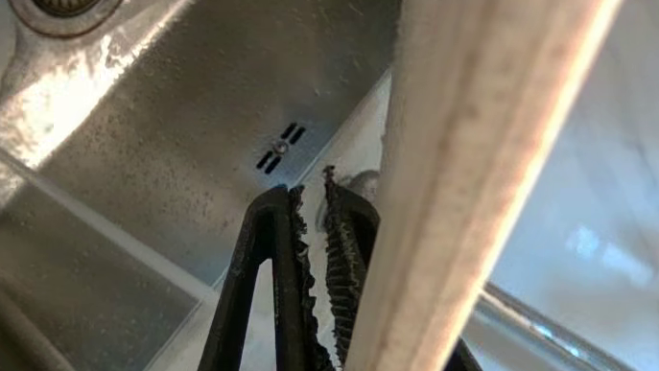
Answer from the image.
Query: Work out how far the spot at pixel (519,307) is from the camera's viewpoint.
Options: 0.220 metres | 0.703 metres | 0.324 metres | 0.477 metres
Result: 0.477 metres
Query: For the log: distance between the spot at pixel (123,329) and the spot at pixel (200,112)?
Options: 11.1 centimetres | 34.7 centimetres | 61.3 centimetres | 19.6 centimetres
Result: 19.6 centimetres
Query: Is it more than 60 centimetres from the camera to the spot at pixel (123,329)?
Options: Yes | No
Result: No
